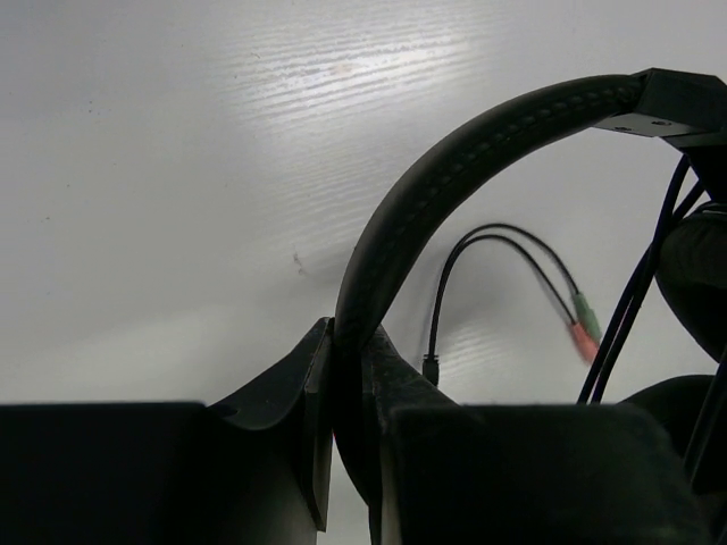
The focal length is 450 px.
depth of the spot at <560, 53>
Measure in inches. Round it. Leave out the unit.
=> 10
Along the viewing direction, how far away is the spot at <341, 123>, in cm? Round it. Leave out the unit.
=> 24
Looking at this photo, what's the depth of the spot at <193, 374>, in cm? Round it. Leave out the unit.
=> 23
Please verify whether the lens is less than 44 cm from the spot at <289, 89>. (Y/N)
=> Y
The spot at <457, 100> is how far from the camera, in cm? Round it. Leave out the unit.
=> 25
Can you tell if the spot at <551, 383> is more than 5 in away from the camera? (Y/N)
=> Y
